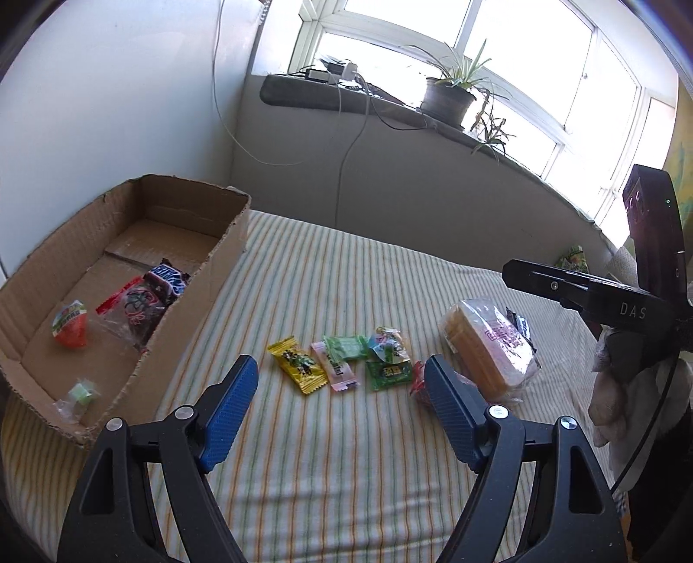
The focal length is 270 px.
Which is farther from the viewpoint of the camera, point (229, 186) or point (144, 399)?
point (229, 186)

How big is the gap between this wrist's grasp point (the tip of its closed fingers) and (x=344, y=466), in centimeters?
8.2

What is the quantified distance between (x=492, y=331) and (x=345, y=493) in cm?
18.4

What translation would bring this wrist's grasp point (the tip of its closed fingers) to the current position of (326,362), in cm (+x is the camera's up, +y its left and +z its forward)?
(-2.3, 1.1, 7.1)

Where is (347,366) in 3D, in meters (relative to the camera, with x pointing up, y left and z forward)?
(-0.062, -0.005, 0.203)

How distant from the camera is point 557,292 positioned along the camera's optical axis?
0.363 feet

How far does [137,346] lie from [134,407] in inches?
3.05

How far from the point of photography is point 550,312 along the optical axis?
1.213 ft

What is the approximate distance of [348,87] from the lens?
1.645 feet

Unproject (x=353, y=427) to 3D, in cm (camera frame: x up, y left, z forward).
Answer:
(-9.7, -0.8, 16.8)

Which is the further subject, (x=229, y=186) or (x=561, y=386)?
(x=229, y=186)

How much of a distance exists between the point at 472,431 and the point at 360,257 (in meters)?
0.270

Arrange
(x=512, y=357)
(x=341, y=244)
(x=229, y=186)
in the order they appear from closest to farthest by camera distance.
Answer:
(x=512, y=357), (x=341, y=244), (x=229, y=186)

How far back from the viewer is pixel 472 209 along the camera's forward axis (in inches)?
26.35

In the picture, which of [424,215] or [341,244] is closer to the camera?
[341,244]

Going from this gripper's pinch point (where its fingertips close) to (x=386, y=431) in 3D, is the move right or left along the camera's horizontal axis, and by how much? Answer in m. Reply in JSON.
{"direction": "right", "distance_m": 0.033}

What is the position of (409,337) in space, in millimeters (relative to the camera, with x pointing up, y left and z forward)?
(-48, -66, 251)

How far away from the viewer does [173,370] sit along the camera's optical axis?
15.4 centimetres

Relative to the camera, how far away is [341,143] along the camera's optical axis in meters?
0.569

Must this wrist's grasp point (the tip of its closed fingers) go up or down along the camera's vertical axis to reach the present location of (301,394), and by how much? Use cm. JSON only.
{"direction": "down", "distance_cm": 4.1}

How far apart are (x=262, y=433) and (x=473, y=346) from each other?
192mm

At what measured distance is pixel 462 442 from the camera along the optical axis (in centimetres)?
6.8

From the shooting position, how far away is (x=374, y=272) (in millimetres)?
309

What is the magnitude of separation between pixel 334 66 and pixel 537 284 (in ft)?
2.315

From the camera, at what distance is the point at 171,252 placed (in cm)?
23.3

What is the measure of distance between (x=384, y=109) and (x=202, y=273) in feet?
1.860

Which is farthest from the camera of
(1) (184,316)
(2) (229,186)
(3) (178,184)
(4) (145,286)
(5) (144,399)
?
(2) (229,186)
